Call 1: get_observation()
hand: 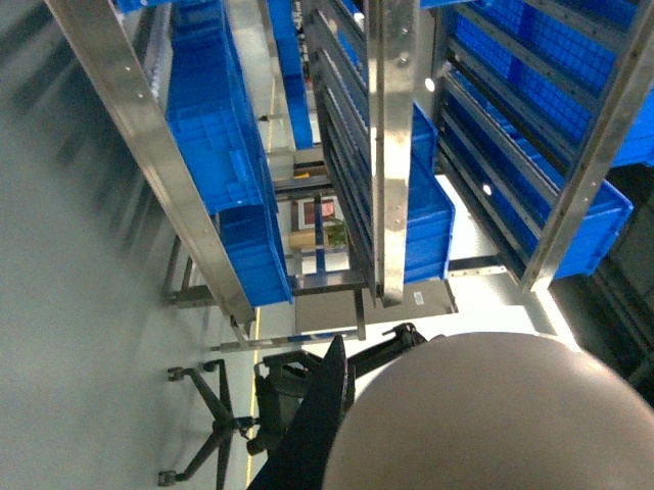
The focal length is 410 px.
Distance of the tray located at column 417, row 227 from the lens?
~129.5 cm
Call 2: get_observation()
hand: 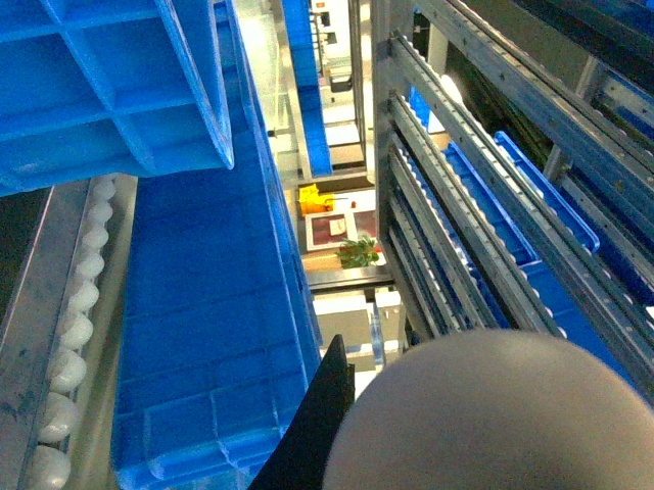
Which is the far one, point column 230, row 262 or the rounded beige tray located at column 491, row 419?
point column 230, row 262
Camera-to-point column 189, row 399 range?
~31.7 cm
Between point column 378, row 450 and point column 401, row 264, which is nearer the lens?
point column 378, row 450
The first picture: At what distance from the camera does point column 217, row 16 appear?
~137.4 cm
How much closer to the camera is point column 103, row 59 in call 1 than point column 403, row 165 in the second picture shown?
27.2 cm
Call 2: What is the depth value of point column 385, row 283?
~127.6 cm
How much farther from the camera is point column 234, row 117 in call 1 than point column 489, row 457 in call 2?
94.1 cm
